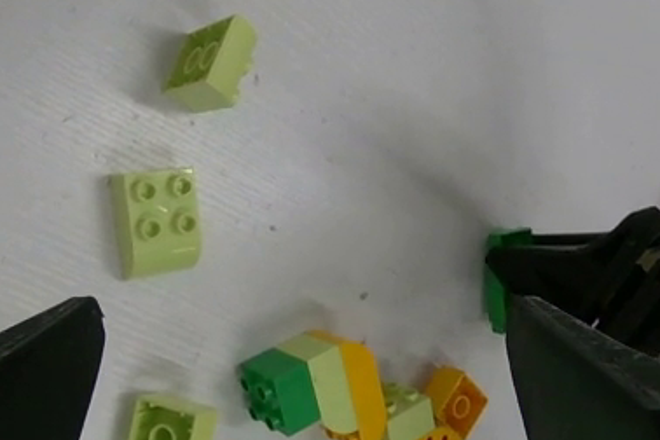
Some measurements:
Prompt: What's the minimum gripper opening that fits around the square green lego at pixel (152, 203) in centimetres?
Response: 3.5

